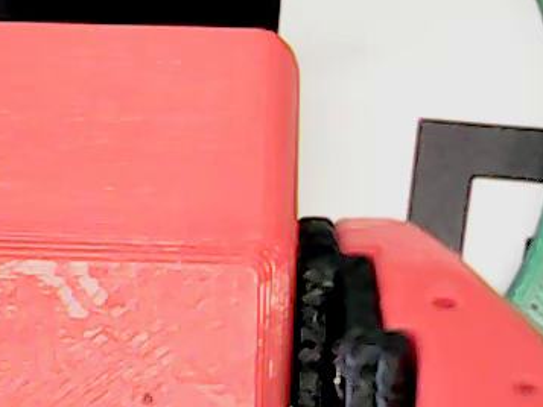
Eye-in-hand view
[INFO] the surface at <318, 20> z-depth (meters): 0.12
[INFO] depth reading for the surface at <368, 41> (meters): 0.12
[INFO] 3D distance between the surface at <390, 41> and the surface at <318, 20> (meters): 0.01
[INFO] depth to the surface at <412, 18> (meters): 0.12
[INFO] the surface at <438, 49> camera depth (meters): 0.12
[INFO] depth reading for the surface at <390, 41> (meters): 0.12
[INFO] range to the surface at <324, 40> (meters): 0.12
